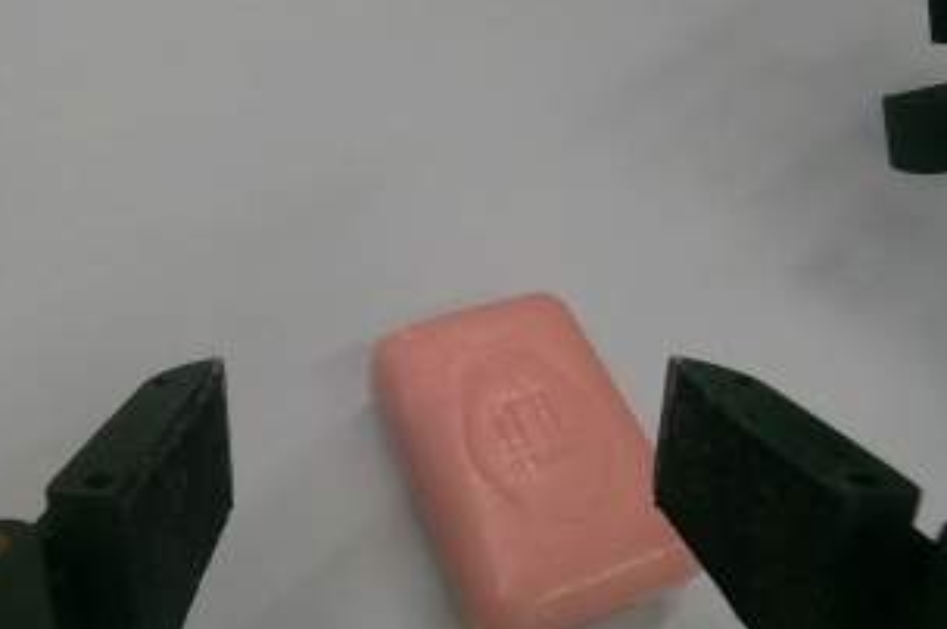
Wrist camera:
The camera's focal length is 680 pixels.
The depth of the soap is fourteen centimetres.
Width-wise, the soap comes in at five centimetres.
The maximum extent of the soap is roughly seven centimetres.
